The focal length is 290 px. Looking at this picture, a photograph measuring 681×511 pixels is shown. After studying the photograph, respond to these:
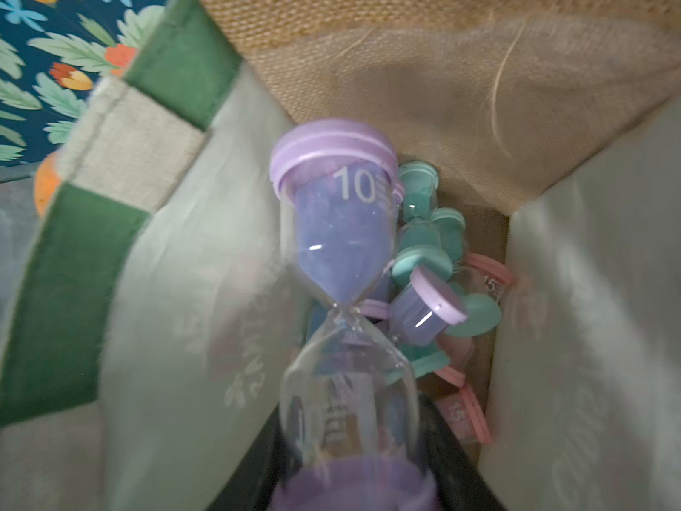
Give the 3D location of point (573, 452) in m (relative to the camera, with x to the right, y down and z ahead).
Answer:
(0.124, 0.098, 0.154)

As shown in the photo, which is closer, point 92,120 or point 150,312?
point 92,120

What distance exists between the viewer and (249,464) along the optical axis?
6.8 centimetres

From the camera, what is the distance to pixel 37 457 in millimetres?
90

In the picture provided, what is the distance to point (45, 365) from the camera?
0.10 meters

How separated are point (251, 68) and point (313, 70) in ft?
0.08

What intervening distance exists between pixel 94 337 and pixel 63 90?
36.2 centimetres

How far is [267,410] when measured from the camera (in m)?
0.20

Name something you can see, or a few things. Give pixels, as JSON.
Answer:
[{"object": "purple hourglass", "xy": [340, 247]}]

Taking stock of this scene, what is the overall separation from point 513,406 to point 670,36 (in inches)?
8.52

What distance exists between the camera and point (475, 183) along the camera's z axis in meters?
0.23

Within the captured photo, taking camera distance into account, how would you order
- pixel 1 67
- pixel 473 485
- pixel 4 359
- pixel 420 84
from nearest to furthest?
pixel 473 485
pixel 4 359
pixel 420 84
pixel 1 67

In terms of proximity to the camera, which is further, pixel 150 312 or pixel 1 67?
pixel 1 67

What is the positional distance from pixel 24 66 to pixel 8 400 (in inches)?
14.50

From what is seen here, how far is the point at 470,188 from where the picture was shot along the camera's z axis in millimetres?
240

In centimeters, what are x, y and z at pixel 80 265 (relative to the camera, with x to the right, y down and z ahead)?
(-9.3, 0.3, 10.3)

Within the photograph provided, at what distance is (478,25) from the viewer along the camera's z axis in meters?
0.10

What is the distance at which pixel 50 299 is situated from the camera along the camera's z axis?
0.314 feet
